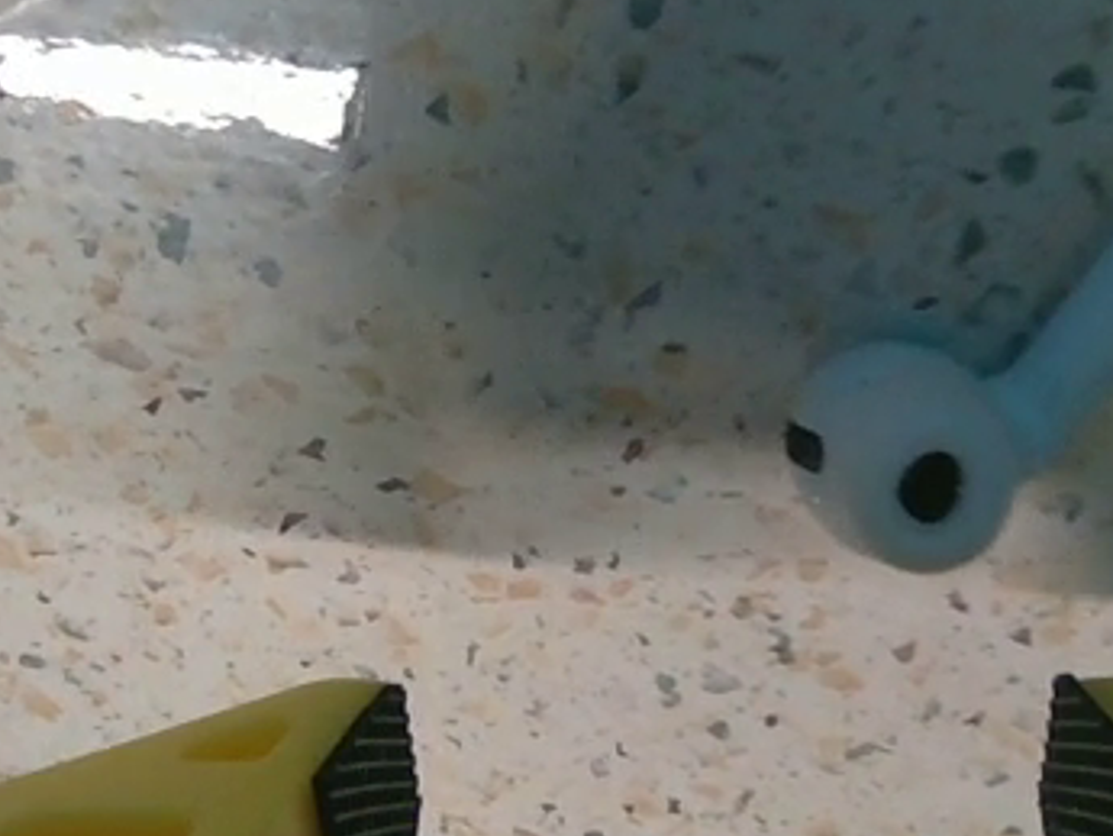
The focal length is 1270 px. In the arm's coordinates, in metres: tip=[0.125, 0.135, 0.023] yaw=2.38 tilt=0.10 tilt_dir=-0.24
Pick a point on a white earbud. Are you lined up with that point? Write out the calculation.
White earbud: at (937, 450)
Where the gripper would land: (741, 592)
Gap right in the image: about 0.015 m
Gap up in the image: about 0.021 m
Image right, in the arm's axes = (cos(yaw), sin(yaw)) = (cos(2.38), sin(2.38)) = (-0.724, 0.690)
Image up, in the arm's axes = (-sin(yaw), cos(yaw)) = (-0.690, -0.724)
Move = gap right * image right + gap up * image up = 0.015 * (-0.724, 0.690) + 0.021 * (-0.690, -0.724) = (-0.025, -0.005) m
Goal = tip + move = (0.125, 0.135) + (-0.025, -0.005) = (0.100, 0.130) m
Distance to move = sqrt((-0.025)^2 + (-0.005)^2) = 0.025 m
Lined up (within 0.02 m)? 0.025 >= 0.02, so no
